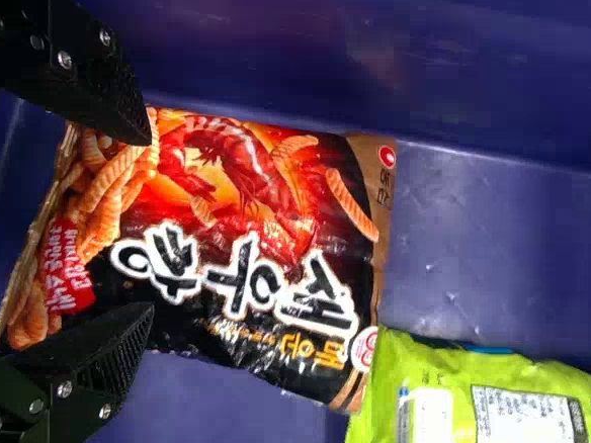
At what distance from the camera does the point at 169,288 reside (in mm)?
209

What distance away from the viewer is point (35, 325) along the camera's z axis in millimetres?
203

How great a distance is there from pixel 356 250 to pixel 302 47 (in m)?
0.12

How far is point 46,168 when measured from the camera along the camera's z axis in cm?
26.8

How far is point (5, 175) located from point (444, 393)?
31.1 cm

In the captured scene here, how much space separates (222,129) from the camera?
0.23 metres

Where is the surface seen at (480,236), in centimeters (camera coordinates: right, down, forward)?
(13.3, 1.1, 28.5)

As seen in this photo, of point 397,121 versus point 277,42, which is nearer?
point 277,42

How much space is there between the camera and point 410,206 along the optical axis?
28.3 centimetres

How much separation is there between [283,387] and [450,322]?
12.5 centimetres

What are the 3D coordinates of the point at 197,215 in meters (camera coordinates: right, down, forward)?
(-0.052, -0.003, 0.212)

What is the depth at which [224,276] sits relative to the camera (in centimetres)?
21.3

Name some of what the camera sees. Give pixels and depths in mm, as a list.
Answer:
- green bag (479, 411): 225 mm

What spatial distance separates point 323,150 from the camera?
0.787 feet

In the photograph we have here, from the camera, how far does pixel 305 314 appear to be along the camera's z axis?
0.22 meters

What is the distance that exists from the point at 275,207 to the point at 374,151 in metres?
0.08

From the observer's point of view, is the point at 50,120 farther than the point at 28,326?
Yes
